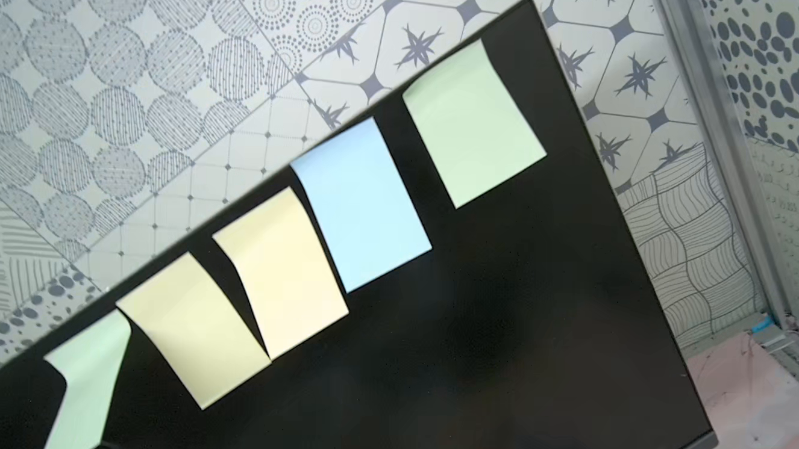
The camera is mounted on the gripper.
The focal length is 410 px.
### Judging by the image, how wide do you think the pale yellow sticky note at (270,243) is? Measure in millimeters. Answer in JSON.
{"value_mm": 52}

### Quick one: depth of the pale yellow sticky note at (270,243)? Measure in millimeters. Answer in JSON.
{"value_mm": 234}

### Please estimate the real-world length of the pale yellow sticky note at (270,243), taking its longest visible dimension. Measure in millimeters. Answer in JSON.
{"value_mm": 76}

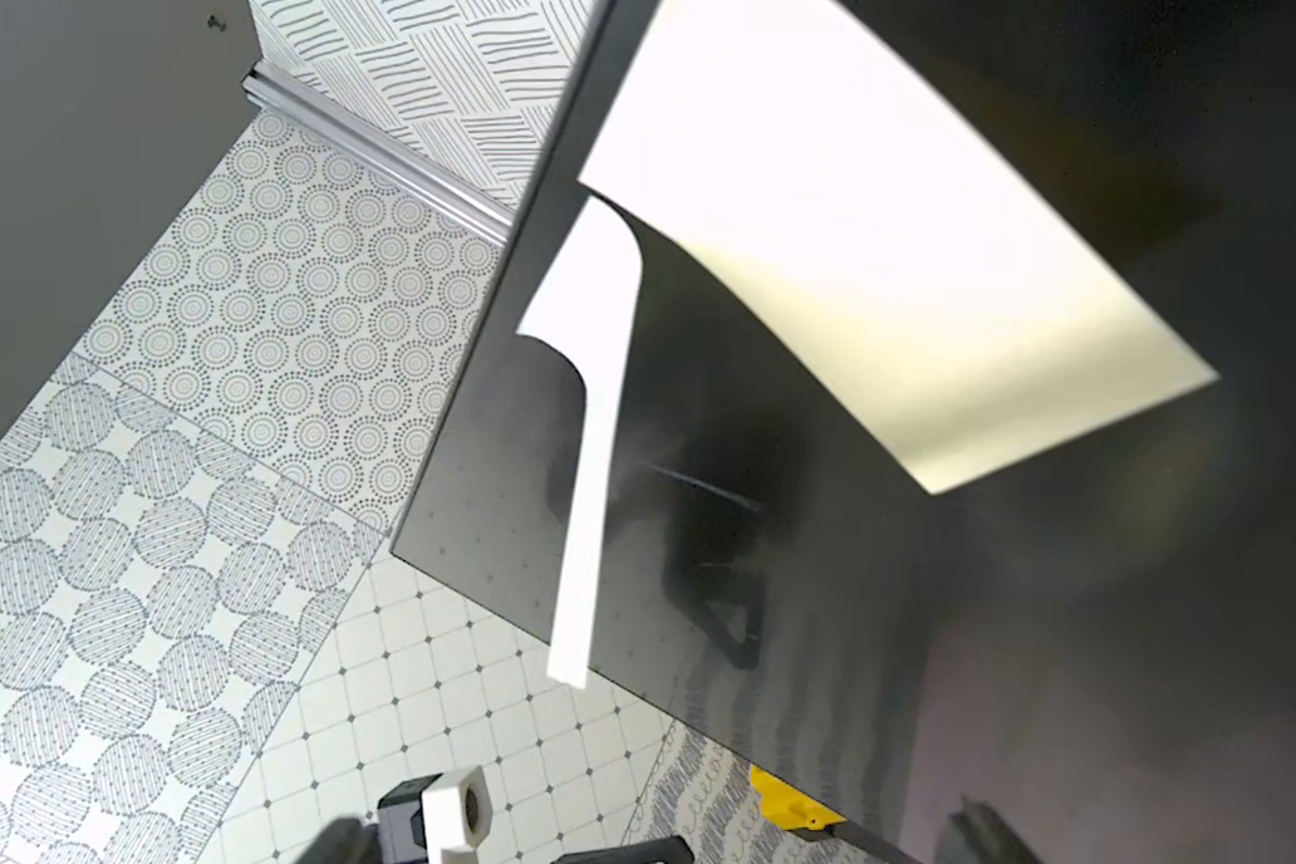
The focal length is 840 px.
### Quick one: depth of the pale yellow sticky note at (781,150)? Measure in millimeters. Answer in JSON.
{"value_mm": 115}

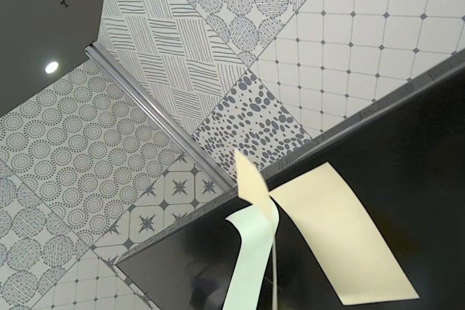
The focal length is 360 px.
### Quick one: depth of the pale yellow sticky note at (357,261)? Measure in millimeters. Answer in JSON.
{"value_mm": 194}

